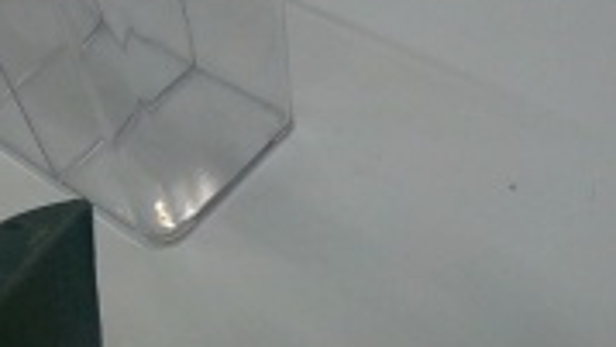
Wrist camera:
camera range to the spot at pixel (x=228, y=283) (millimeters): 192
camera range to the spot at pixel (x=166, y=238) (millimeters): 198
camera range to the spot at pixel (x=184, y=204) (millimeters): 197
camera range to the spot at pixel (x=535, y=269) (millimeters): 189
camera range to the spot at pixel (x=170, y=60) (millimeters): 164
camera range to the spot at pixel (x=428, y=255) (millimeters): 193
